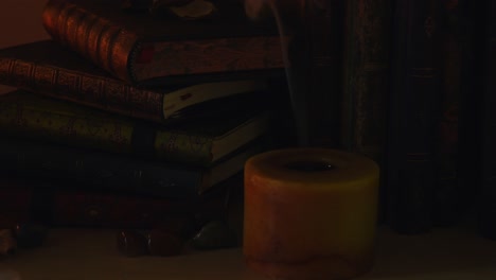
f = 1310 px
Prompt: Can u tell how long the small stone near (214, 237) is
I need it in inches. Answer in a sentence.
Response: The actual length of the small stone near (214, 237) is close to 1.0 inches.

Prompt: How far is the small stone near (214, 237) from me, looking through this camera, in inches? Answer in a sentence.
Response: The small stone near (214, 237) is at a depth of 31.0 inches.

